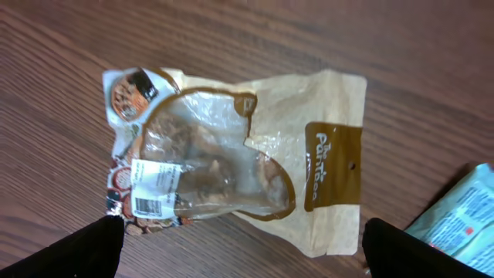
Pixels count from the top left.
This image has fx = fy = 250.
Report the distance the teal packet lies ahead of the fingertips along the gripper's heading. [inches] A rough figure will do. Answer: About 3 inches
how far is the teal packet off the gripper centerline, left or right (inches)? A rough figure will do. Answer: 7 inches right
